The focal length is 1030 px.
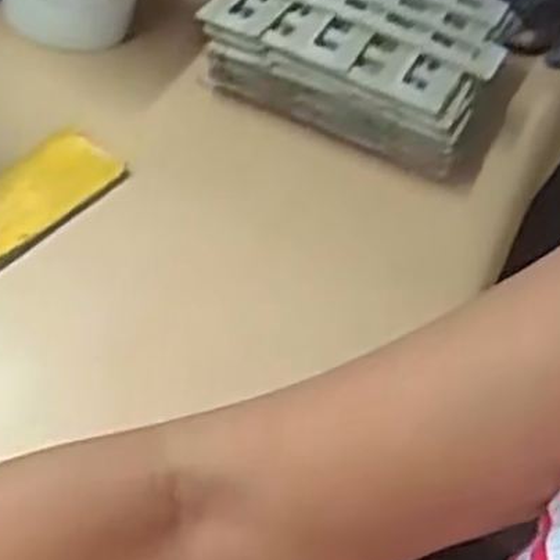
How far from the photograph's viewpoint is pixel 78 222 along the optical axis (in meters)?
0.541

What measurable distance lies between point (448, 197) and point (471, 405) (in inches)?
13.84

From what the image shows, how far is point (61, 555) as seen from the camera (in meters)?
0.298

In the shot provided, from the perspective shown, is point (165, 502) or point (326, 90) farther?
point (326, 90)

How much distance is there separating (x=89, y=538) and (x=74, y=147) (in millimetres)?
314

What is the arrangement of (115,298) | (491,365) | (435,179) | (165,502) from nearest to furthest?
(491,365), (165,502), (115,298), (435,179)

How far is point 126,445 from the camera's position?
1.057 ft

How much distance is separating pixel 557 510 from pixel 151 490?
0.117 meters

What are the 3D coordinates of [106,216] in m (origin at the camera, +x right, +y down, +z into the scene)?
(-0.093, -0.034, 0.552)

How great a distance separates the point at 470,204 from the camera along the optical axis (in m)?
0.619

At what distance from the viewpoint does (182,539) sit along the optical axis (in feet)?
1.015

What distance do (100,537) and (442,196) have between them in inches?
14.62

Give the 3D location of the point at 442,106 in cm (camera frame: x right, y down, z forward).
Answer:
(9.2, -9.8, 60.8)

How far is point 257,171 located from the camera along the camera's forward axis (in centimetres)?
60.2

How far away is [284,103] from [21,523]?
1.255 feet

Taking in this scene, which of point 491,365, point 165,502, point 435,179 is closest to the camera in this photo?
point 491,365

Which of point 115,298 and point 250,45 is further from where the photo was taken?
point 250,45

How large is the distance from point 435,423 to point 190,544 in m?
0.085

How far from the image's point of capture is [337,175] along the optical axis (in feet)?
2.018

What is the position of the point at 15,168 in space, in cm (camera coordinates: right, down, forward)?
(-14.1, -6.0, 54.9)

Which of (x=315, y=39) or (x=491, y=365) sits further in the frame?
(x=315, y=39)

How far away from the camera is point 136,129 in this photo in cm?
60.0

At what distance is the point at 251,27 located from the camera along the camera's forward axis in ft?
2.088
